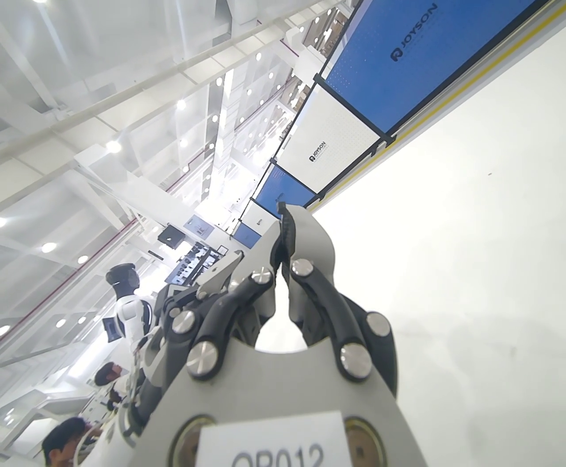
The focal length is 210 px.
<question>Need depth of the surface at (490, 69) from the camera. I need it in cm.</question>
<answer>144.4 cm</answer>
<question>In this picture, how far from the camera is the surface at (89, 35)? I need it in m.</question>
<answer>4.533 m</answer>
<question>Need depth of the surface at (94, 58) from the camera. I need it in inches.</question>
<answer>190.3 in</answer>
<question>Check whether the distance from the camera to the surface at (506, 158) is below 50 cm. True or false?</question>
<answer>true</answer>
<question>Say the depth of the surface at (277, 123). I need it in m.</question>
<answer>8.850 m</answer>
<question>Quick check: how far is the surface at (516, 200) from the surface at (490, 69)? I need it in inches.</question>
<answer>83.4 in</answer>
